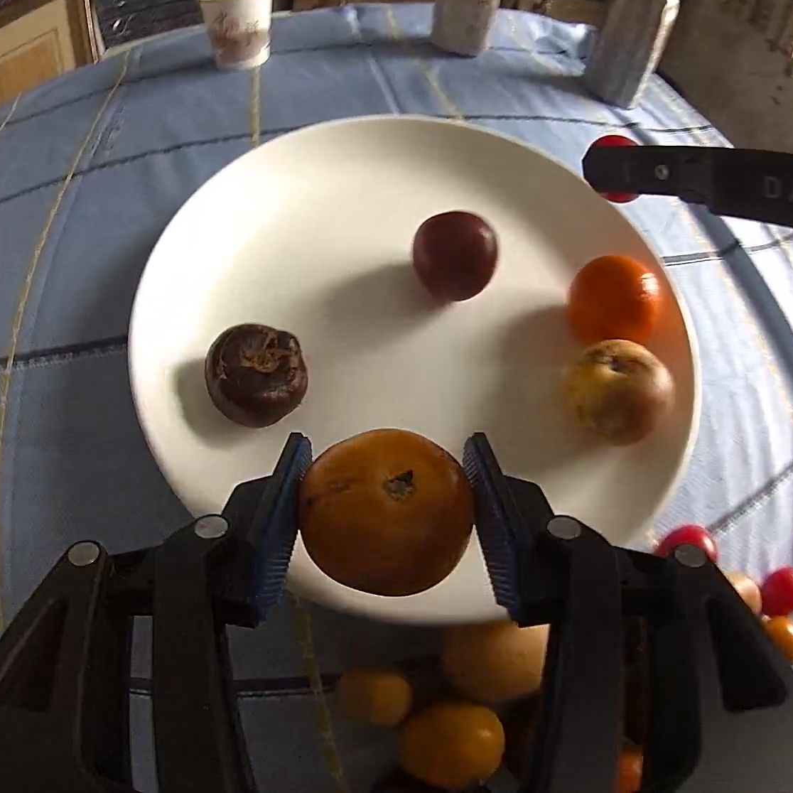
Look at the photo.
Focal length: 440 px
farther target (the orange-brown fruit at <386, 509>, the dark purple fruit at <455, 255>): dark purple fruit
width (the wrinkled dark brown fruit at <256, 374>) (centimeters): 3.9
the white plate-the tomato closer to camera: tomato
